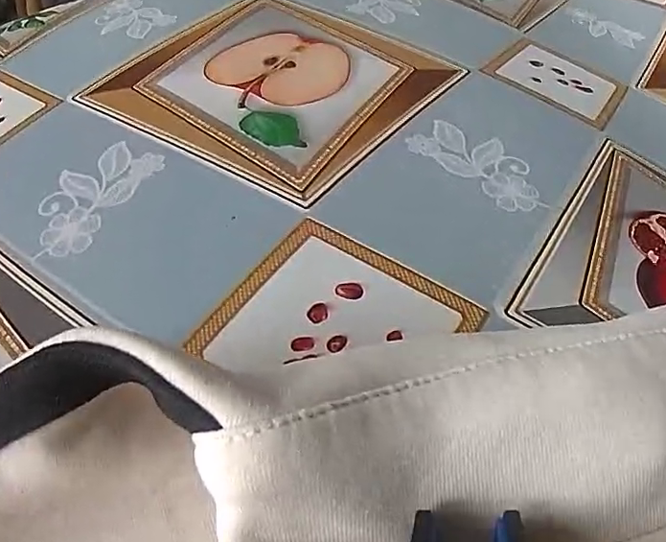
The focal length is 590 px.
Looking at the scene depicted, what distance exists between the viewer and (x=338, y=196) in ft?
0.664

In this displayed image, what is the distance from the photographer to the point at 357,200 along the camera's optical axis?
202 mm

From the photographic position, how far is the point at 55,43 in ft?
0.906

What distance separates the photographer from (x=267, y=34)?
282mm

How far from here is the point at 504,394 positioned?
0.117 meters

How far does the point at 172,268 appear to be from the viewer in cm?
17.7

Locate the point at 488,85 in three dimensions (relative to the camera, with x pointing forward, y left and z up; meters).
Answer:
(0.267, -0.070, 0.091)

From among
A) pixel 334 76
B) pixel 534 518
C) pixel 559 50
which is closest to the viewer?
pixel 534 518

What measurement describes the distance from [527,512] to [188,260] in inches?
4.81

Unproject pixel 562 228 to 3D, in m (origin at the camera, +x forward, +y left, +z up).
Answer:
(0.202, -0.081, 0.017)

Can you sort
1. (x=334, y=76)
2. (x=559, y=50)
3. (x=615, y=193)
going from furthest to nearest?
(x=559, y=50)
(x=334, y=76)
(x=615, y=193)

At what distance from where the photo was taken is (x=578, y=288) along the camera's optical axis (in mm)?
183

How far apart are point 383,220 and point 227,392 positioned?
101mm

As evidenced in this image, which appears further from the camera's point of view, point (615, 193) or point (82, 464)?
point (615, 193)

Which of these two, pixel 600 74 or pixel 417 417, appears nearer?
pixel 417 417

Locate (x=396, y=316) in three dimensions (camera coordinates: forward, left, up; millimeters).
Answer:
(169, -18, -13)

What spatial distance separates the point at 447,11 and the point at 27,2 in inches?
37.18

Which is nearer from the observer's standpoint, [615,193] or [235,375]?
[235,375]

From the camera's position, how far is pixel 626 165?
0.779ft

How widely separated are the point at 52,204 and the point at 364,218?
112 millimetres

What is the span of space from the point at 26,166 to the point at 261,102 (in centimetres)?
9.9

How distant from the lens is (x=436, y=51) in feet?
0.936

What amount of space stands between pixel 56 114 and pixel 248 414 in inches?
7.47
